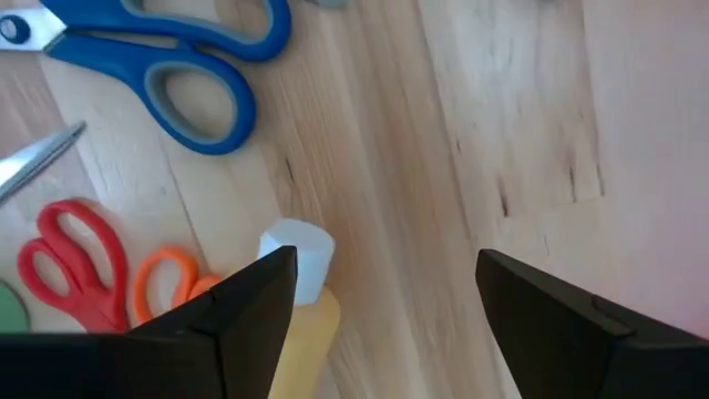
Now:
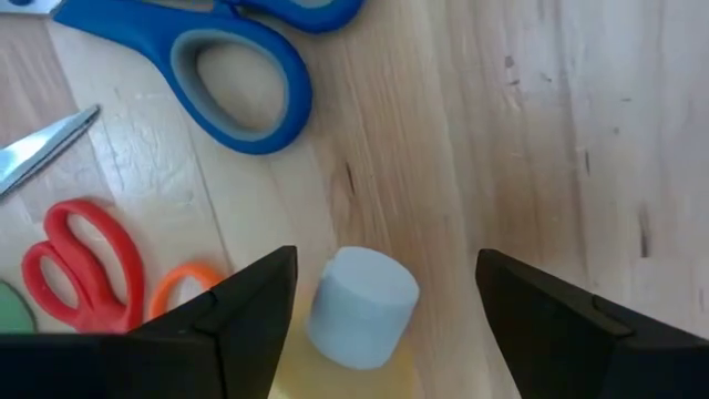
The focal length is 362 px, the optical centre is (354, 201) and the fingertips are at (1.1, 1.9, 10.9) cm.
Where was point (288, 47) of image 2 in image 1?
[235, 73]
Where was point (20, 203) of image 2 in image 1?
[14, 206]
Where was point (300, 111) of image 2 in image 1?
[247, 120]
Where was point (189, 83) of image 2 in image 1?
[160, 102]
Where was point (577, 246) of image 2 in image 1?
[459, 210]
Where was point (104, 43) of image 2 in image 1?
[88, 73]
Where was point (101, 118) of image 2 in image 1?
[86, 132]
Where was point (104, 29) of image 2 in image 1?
[89, 62]
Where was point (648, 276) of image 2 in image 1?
[510, 230]
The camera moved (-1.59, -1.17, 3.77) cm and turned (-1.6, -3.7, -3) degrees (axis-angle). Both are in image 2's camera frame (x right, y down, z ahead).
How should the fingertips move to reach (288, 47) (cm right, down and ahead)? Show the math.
In image 1: (235, 73)
Lens distortion: small
Corrected for the turn = (235, 73) rotated by (1.6, 3.7, 3) degrees = (266, 59)
Shift in x = 266 - 288 = -22 px
Pixels from centre = 266 - 354 = -88 px
Depth = (focal length * move right - pixels from centre * move ahead) / shift = (362 * (-1.59) - (-88) * 3.77) / (-22) = (-575.58 - (-331.76)) / (-22) = -243.82 / (-22) = 11.1 cm
Right of the camera = (x - centre x) * depth / focal length = (288 - 354) * 11.1 / 362 = -2.0 cm
Down from the camera = (y - centre y) * depth / focal length = (47 - 201) * 11.1 / 362 = -4.7 cm
From the fingertips = (right, down, depth) - fingertips = (-2.0, -4.7, 11.1) - (1.1, 1.9, 10.9) = (-3.1, -6.6, 0.2) cm
Between the fingers? no
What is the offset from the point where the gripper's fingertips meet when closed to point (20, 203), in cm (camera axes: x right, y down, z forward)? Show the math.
In image 1: (14, 206)
Lens distortion: small
Corrected for the turn = (14, 206) rotated by (1.6, 3.7, 3) degrees = (56, 180)
Shift in x = 56 - 20 = 36 px
Pixels from centre = 56 - 354 = -298 px
Depth = (focal length * move right - pixels from centre * move ahead) / shift = (362 * (-1.59) - (-298) * 3.77) / 36 = (-575.58 - (-1123.46)) / 36 = 547.88 / 36 = 15.2 cm
Right of the camera: about -14.2 cm
Down from the camera: about 0.1 cm
From the fingertips = (right, down, depth) - fingertips = (-14.2, 0.1, 15.2) - (1.1, 1.9, 10.9) = (-15.3, -1.8, 4.3) cm
Between the fingers? no
